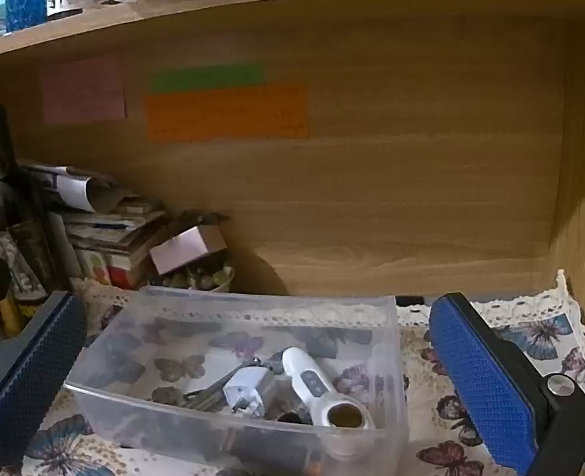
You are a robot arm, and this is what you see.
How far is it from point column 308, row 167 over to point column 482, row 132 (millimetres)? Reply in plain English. In the real scene, point column 308, row 167 and point column 482, row 132 are separated by 211 millimetres, point to point.
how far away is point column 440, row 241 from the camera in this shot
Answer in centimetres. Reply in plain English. From the viewpoint of this photo, point column 440, row 241 is 49.0 centimetres away.
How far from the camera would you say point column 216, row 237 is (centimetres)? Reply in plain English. From the viewpoint of this photo, point column 216, row 237 is 51.2 centimetres away.
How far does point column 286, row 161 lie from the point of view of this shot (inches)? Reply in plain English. Point column 286, row 161 has a depth from the camera of 18.9 inches.
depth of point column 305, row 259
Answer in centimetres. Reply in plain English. From the lens, point column 305, row 259 is about 53.0 centimetres away.
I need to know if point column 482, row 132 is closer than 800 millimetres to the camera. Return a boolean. true
